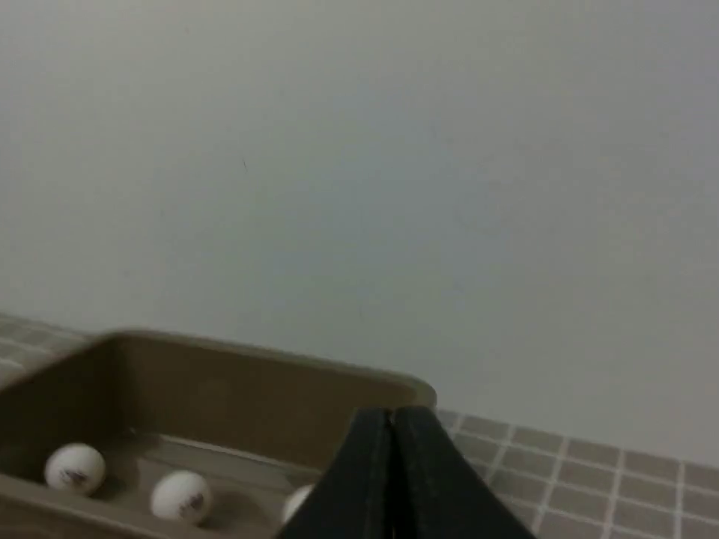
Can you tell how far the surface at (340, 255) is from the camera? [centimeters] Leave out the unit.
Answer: 64.8
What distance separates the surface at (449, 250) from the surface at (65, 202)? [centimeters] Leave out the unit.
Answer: 44.2
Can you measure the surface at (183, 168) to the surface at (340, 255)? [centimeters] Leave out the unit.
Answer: 18.4
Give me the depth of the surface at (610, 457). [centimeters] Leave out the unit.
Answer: 58.1
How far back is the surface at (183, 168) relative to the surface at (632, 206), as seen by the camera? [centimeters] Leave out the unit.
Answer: 15.1
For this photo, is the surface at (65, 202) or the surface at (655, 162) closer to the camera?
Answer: surface at (655, 162)
